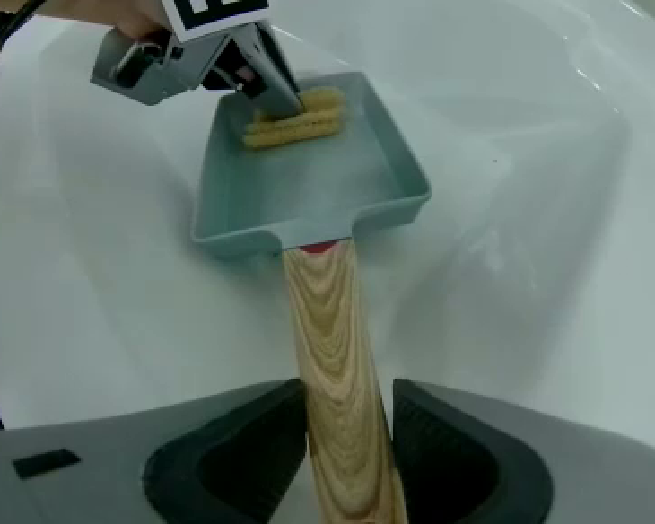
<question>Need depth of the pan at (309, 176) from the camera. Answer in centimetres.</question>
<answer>~23.5cm.</answer>
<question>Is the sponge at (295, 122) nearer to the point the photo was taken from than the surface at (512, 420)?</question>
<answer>No.</answer>
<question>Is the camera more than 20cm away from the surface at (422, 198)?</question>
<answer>No.</answer>
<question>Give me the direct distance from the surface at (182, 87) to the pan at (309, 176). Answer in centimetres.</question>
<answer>~13.1cm.</answer>
